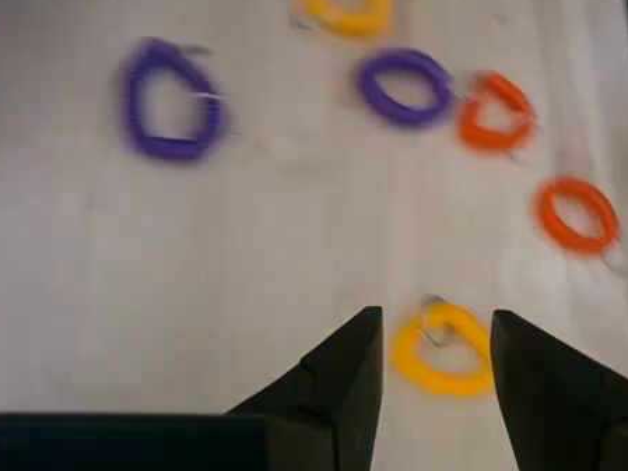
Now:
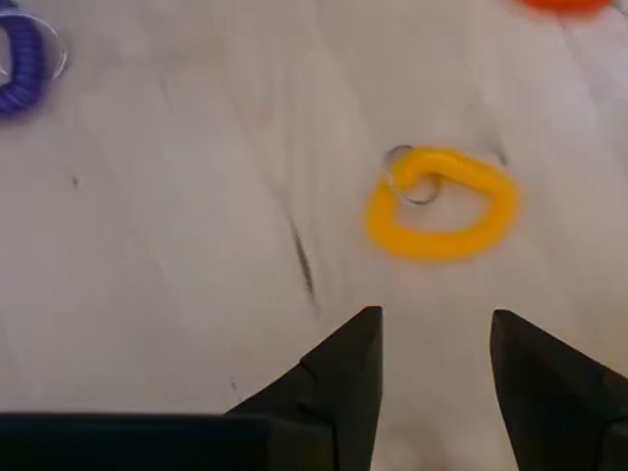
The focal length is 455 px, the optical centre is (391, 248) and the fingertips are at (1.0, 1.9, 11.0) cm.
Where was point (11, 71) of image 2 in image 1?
[197, 134]
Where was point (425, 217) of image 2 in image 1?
[438, 357]
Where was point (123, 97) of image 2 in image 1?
[261, 179]
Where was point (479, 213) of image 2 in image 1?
[473, 366]
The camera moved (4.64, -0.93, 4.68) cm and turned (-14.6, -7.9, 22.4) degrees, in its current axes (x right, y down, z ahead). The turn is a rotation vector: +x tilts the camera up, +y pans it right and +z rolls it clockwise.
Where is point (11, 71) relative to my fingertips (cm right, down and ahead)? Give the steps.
Match in image 1: (197, 134)
Lens distortion: small
Without the rotation = (197, 134) rotated by (14.6, 7.9, -22.4) degrees = (203, 89)
Parallax in x = 203 - 11 = 192 px
Pixels from centre = 203 - 391 = -188 px
Depth = (focal length * move right - pixels from centre * move ahead) / parallax = (455 * 4.64 - (-188) * 4.68) / 192 = (2111.2 - (-879.84)) / 192 = 2991.04 / 192 = 15.6 cm
Right of the camera ~ -13.2 cm
Down from the camera ~ -6.2 cm
From the fingertips = (right, down, depth) - fingertips = (-13.2, -6.2, 15.6) - (1.0, 1.9, 11.0) = (-14.2, -8.1, 4.6) cm
Between the fingers? no
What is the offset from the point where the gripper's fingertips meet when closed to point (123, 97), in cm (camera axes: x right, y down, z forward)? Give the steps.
Match in image 1: (261, 179)
Lens distortion: small
Without the rotation = (261, 179) rotated by (14.6, 7.9, -22.4) degrees = (280, 106)
Parallax in x = 280 - 123 = 157 px
Pixels from centre = 280 - 391 = -111 px
Depth = (focal length * move right - pixels from centre * move ahead) / parallax = (455 * 4.64 - (-111) * 4.68) / 157 = (2111.2 - (-519.48)) / 157 = 2630.68 / 157 = 16.8 cm
Right of the camera ~ -10.0 cm
Down from the camera ~ -5.7 cm
From the fingertips = (right, down, depth) - fingertips = (-10.0, -5.7, 16.8) - (1.0, 1.9, 11.0) = (-11.0, -7.6, 5.8) cm
Between the fingers? no
